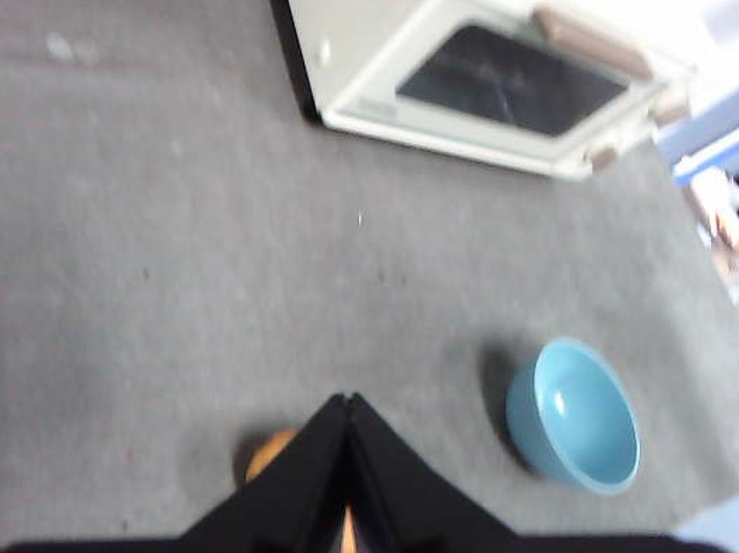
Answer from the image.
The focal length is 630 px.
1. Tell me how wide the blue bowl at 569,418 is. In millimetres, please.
Roughly 119 mm.
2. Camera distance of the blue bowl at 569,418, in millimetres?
I'd say 554 mm.
